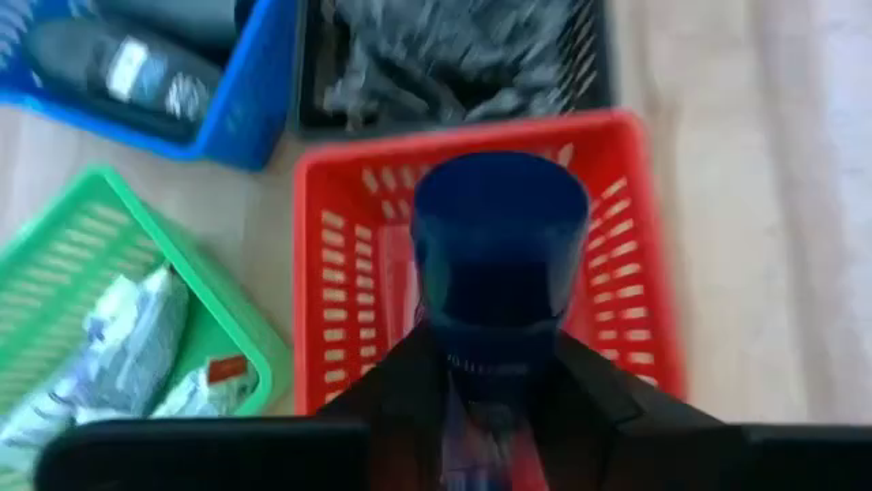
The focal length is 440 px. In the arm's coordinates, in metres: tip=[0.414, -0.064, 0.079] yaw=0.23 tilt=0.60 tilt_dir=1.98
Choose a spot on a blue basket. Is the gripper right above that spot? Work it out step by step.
Blue basket: at (243, 124)
Where the gripper would land: (480, 326)
Error right in the picture ≈ -0.097 m
Error up in the picture ≈ 0.086 m
Picture right, in the arm's axes = (cos(yaw), sin(yaw)) = (cos(0.23), sin(0.23)) = (0.974, 0.228)
Picture up, in the arm's axes = (-sin(yaw), cos(yaw)) = (-0.228, 0.974)
Move = error right × picture right + error up × picture up = -0.097 × (0.974, 0.228) + 0.086 × (-0.228, 0.974) = (-0.114, 0.062) m
New position = tip + move = (0.414, -0.064) + (-0.114, 0.062) = (0.300, -0.002) m
Distance to move = √((-0.114)² + 0.062²) = 0.130 m
Lined up (within 0.02 m)? 0.130 ≥ 0.02, so no
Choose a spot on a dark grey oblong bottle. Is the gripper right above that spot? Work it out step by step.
Dark grey oblong bottle: at (500, 202)
Where the gripper would land: (480, 326)
Error right in the picture ≈ 0.005 m
Error up in the picture ≈ 0.011 m
Picture right, in the arm's axes = (cos(yaw), sin(yaw)) = (cos(0.23), sin(0.23)) = (0.974, 0.228)
Picture up, in the arm's axes = (-sin(yaw), cos(yaw)) = (-0.228, 0.974)
Move = error right × picture right + error up × picture up = 0.005 × (0.974, 0.228) + 0.011 × (-0.228, 0.974) = (0.002, 0.012) m
New position = tip + move = (0.414, -0.064) + (0.002, 0.012) = (0.416, -0.052) m
Distance to move = √(0.002² + 0.012²) = 0.012 m
Lined up (within 0.02 m)? 0.012 < 0.02, so yes
